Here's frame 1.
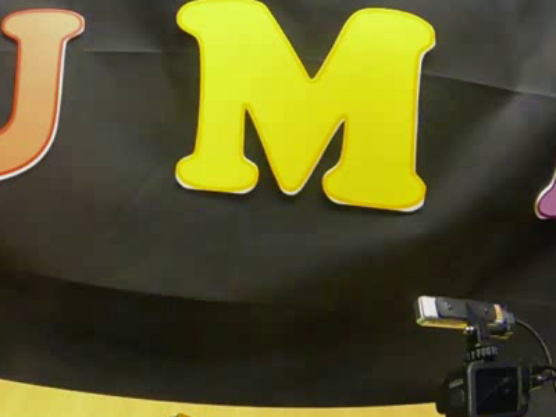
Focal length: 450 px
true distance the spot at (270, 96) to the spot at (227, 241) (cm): 21.6
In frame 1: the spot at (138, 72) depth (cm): 53.6
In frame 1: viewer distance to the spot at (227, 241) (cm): 57.4
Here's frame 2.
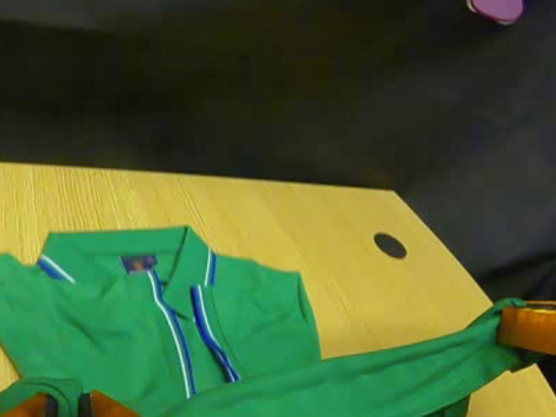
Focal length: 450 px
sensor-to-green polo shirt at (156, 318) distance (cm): 30.5
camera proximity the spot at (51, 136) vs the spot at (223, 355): spot at (223, 355)
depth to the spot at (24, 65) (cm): 37.1
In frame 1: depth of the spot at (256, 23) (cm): 54.8
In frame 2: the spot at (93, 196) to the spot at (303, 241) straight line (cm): 24.6
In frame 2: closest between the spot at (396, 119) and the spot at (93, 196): spot at (93, 196)
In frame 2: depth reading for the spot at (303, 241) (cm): 52.4
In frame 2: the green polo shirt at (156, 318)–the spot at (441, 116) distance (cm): 55.0
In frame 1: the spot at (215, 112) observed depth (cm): 55.3
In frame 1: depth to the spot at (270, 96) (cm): 56.0
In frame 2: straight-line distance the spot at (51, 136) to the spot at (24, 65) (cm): 9.8
